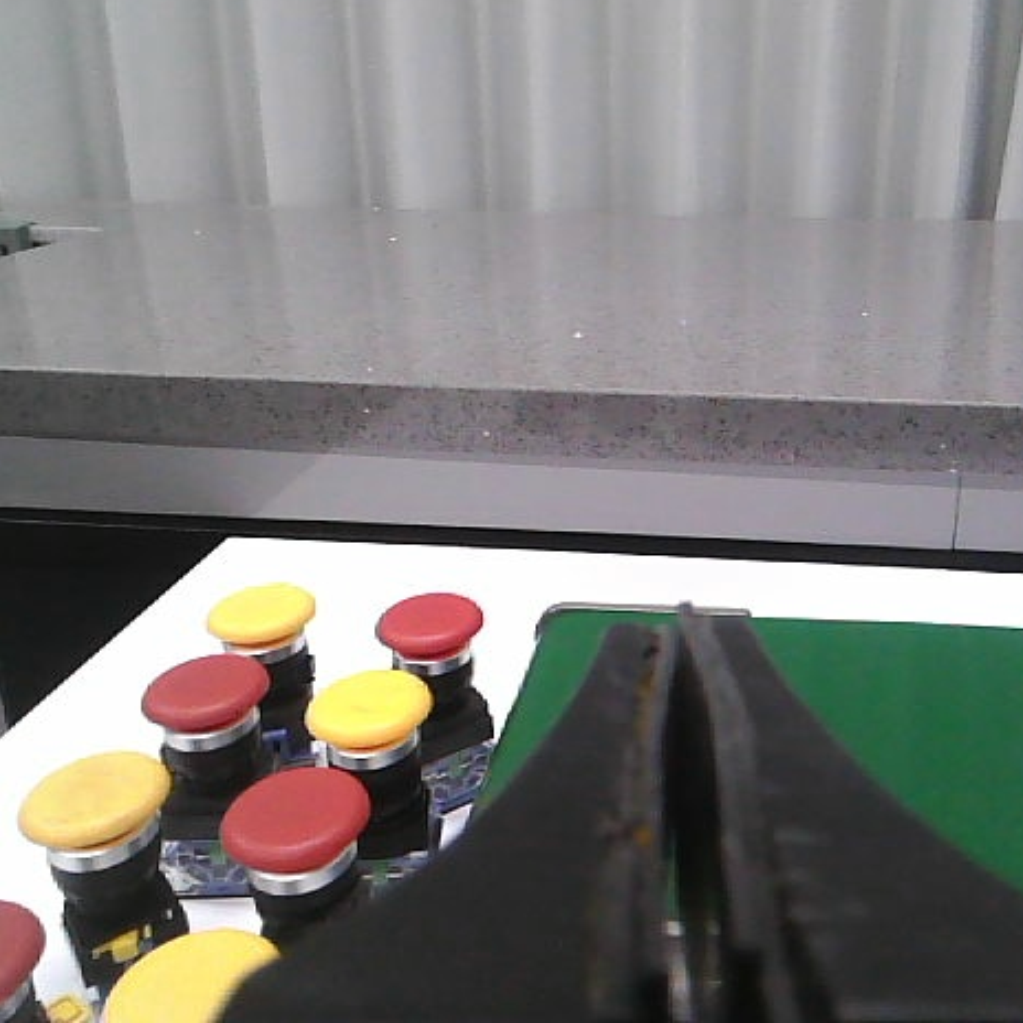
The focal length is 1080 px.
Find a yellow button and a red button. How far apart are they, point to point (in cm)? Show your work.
Yellow button: at (98, 801), depth ≈ 30.1 cm
Red button: at (294, 823), depth ≈ 29.2 cm
Difference across the image ≈ 5.7 cm
Depth difference = 30.1 − 29.2 = 0.9 cm
Straight-line distance = √(difference across the image² + depth difference²) = √(5.7² + 0.9²) = 5.8 cm
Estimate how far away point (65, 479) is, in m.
0.639
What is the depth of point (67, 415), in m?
0.622
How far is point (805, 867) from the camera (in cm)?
6.8
